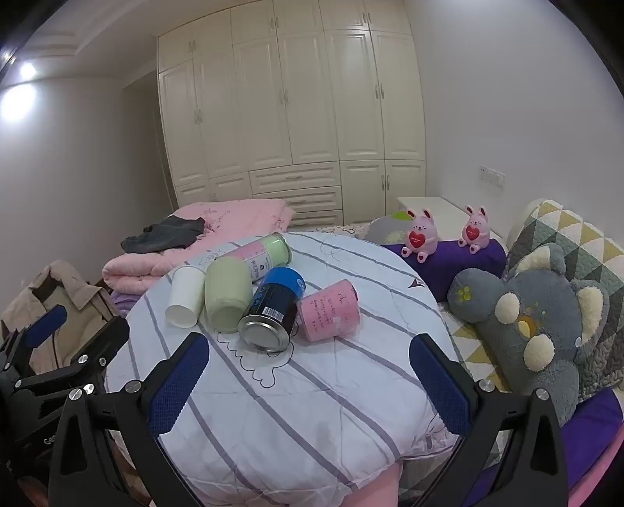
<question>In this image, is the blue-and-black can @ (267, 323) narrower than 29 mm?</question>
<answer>No.</answer>
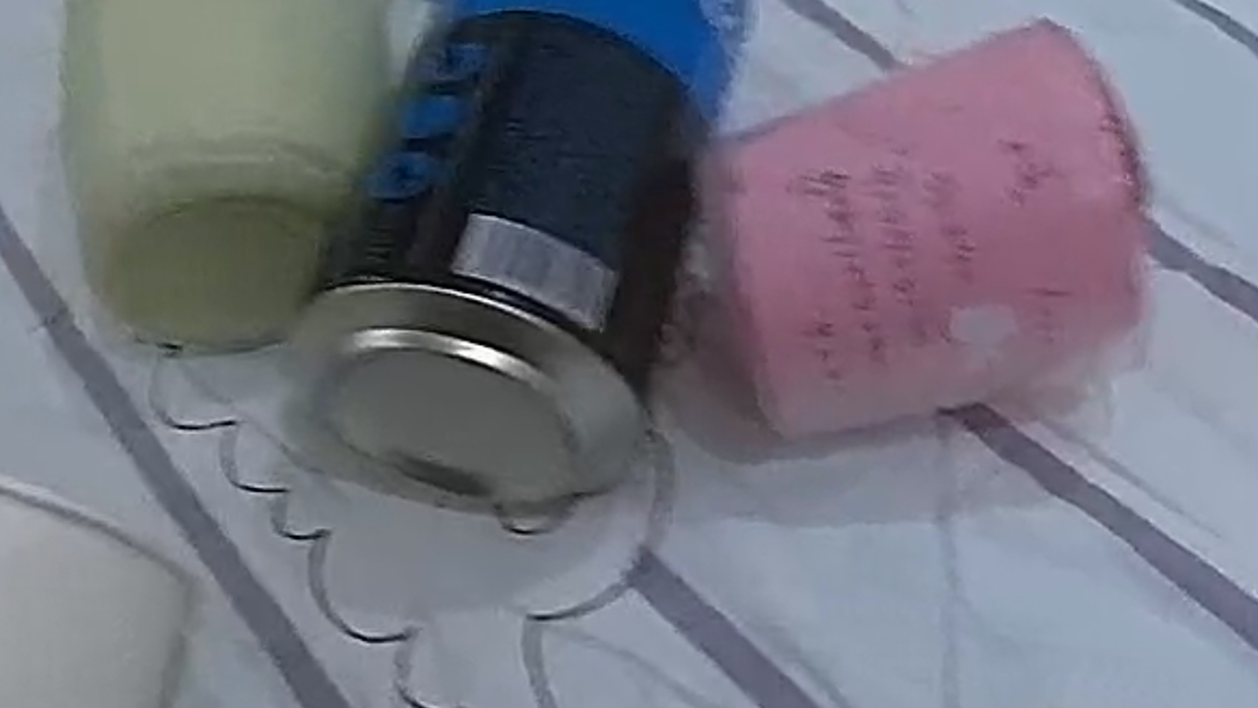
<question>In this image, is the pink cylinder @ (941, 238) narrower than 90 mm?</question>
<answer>Yes.</answer>
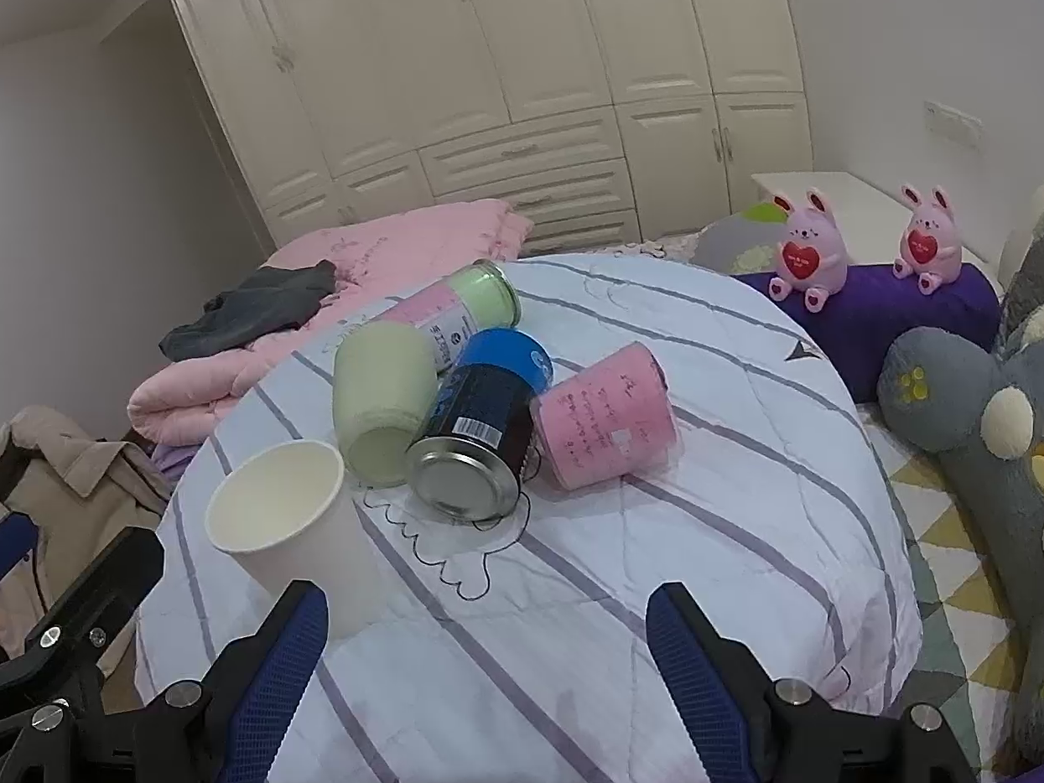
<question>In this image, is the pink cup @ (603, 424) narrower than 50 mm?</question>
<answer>No.</answer>
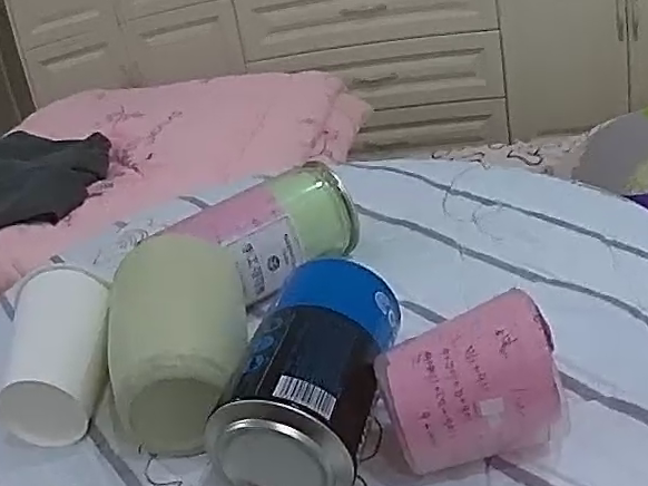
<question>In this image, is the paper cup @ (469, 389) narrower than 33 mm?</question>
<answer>No.</answer>
